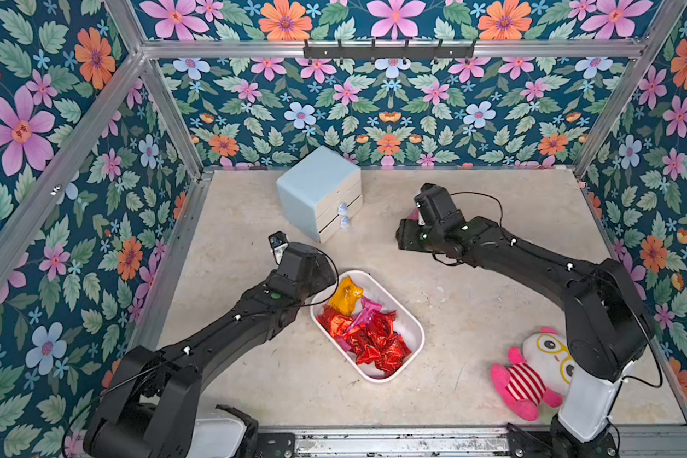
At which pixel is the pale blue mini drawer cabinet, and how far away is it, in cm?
(323, 190), 97.8 cm
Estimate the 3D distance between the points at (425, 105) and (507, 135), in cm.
27.2
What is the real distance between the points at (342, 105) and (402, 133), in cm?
19.6
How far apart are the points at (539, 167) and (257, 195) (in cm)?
86.7
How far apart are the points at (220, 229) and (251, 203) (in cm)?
11.2
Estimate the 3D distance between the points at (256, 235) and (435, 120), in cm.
59.2
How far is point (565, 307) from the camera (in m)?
0.50
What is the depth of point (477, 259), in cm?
64.6
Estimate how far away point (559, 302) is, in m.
0.53
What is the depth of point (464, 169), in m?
1.25
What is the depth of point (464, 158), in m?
1.24
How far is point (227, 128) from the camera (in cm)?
115.2
